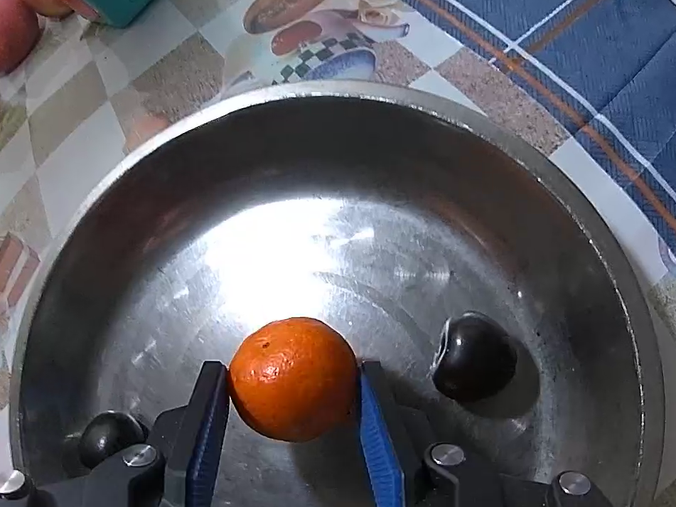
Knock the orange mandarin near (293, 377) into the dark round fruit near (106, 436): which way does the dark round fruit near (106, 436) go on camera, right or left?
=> Left
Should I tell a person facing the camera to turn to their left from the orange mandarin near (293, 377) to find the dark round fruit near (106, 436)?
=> No
